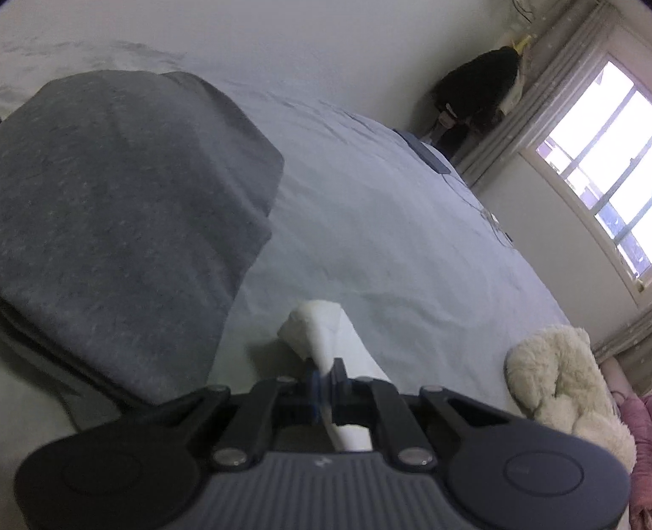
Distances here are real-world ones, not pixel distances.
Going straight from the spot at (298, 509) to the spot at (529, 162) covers 243 cm.
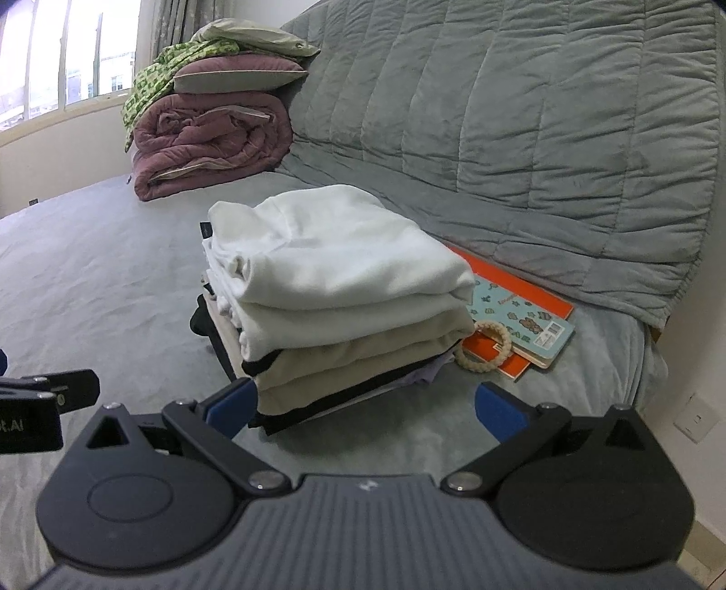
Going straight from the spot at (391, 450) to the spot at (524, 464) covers 18 cm.
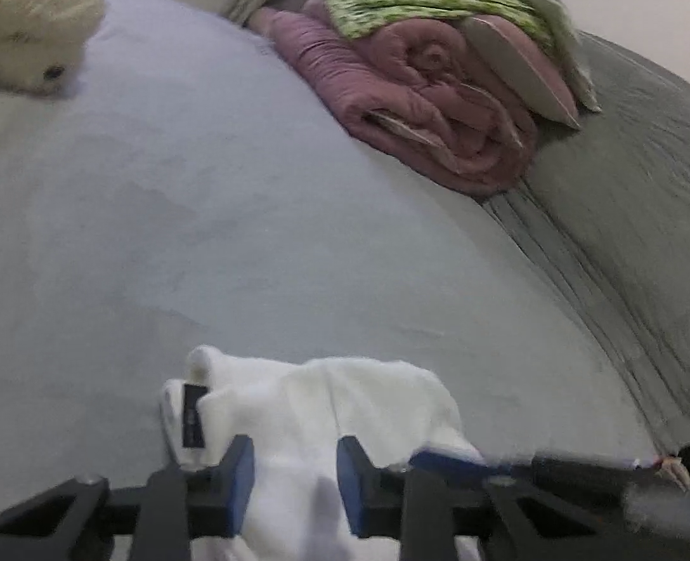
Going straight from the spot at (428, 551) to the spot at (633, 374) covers 86 cm.
